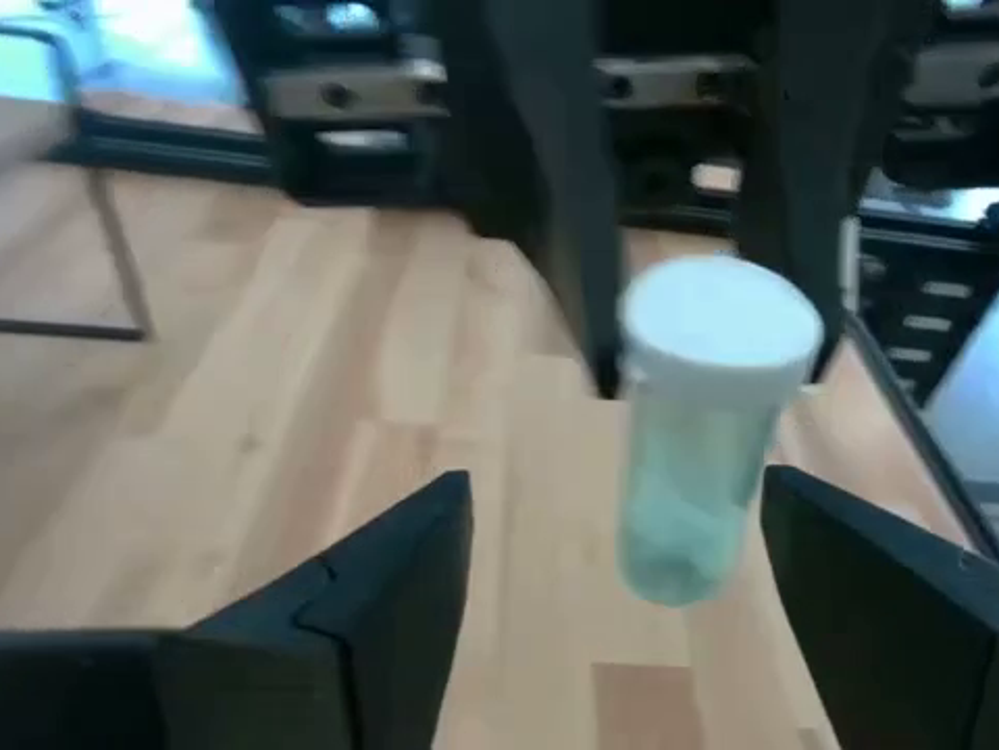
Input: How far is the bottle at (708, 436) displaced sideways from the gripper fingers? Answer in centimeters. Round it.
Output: 1 centimeter right, approximately.
